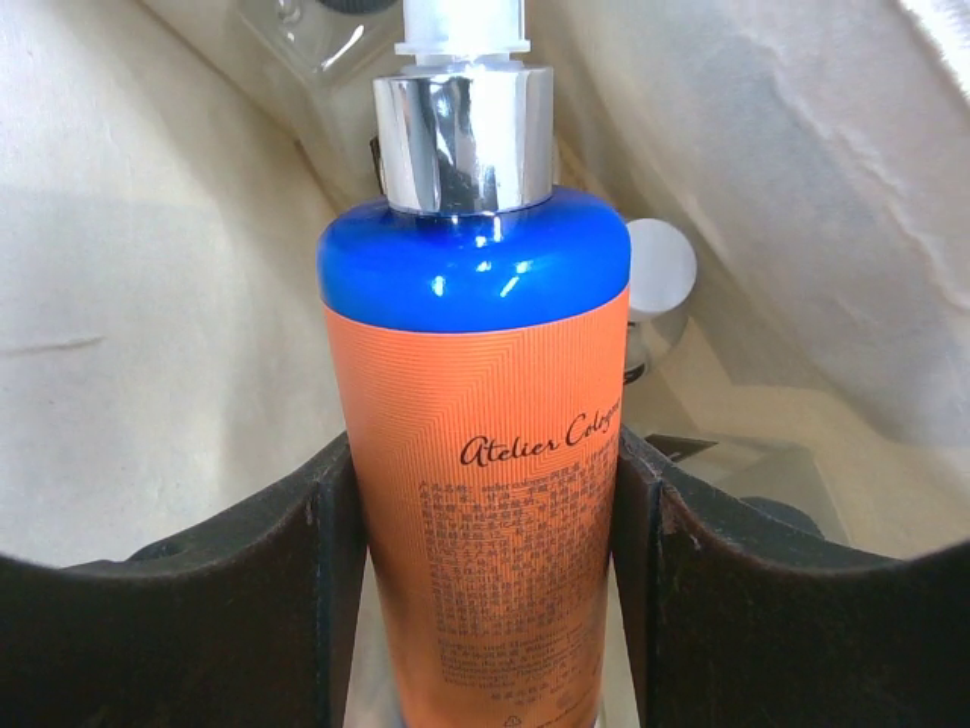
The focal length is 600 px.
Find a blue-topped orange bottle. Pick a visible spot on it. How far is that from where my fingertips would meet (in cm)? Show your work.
Where the fingertips would meet: at (490, 435), depth ≈ 15.0 cm
Blue-topped orange bottle: at (473, 287), depth ≈ 8.7 cm
Forward = object depth - fingertip depth = 8.7 - 15.0 = -6.3 cm
Right of the fingertips ≈ -0.2 cm
Down from the fingertips ≈ -2.8 cm
Distance = sqrt(forward^2 + right^2 + down^2) = sqrt((-6.3)^2 + (-0.2)^2 + (-2.8)^2) = 6.9 cm
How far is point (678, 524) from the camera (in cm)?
8.7
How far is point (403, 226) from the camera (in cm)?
9.4
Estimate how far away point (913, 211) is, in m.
0.102
